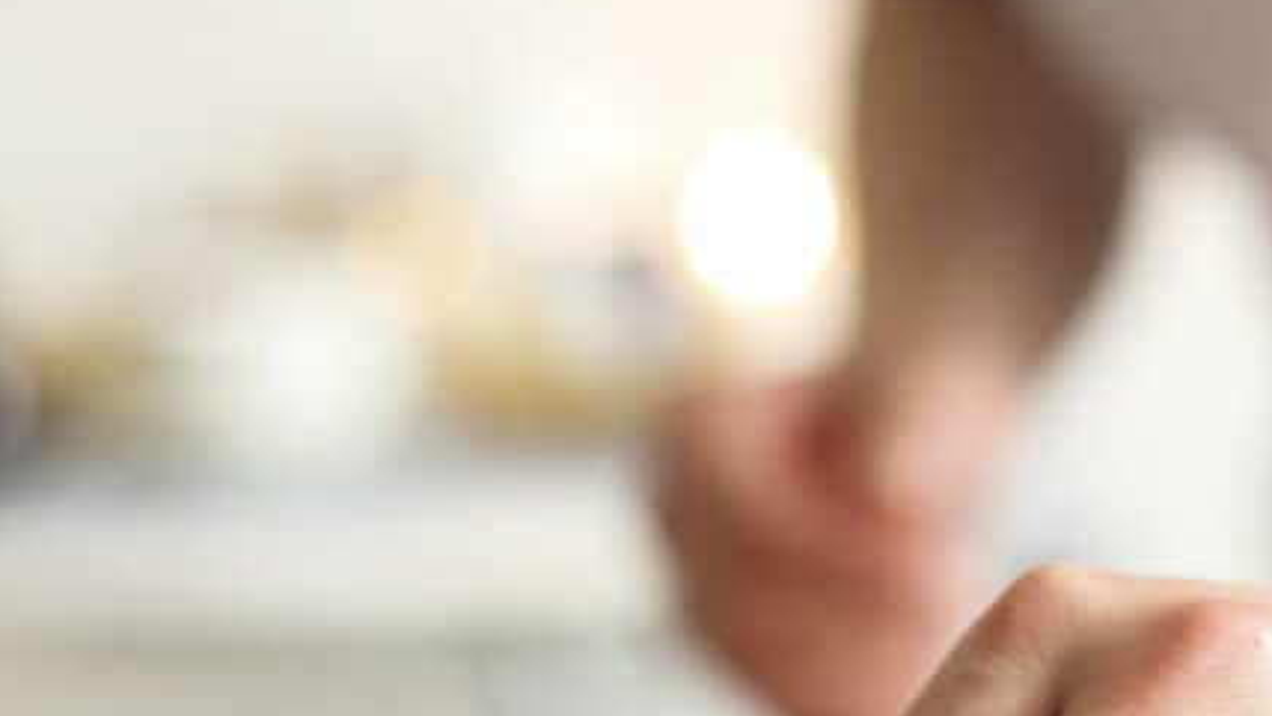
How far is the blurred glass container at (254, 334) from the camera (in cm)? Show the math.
Edges: (126, 349), (430, 349)
Physical size ≈ 23.1 cm
Size in the image = 430 - 126 = 304 px
Focal length ≈ 3260 px
Distance from the camera = focal length * physical size / size in the image = 3260 * 23.1 / 304 = 247.7 cm
